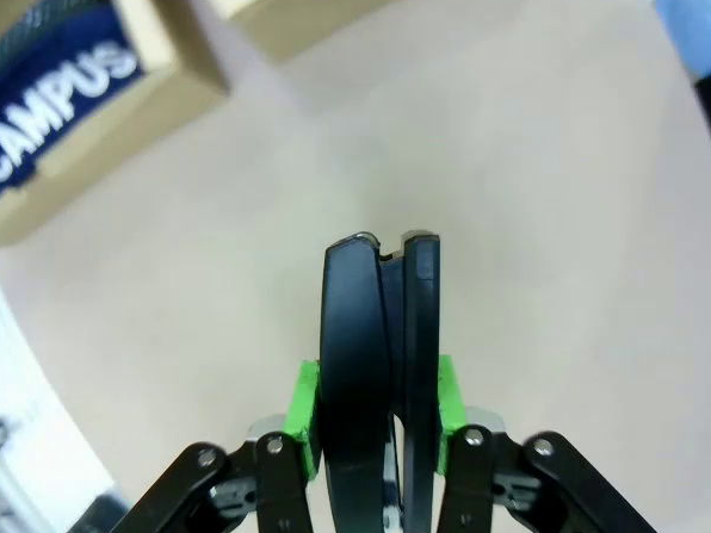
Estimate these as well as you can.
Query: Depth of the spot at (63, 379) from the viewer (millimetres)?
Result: It's about 317 millimeters away.
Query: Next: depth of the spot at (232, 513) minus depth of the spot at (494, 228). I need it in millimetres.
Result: I'd say -180 millimeters.
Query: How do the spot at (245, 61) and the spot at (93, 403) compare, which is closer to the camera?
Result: The closer one is the spot at (245, 61).
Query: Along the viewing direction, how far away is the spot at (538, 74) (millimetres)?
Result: The spot at (538, 74) sits about 254 millimeters away.
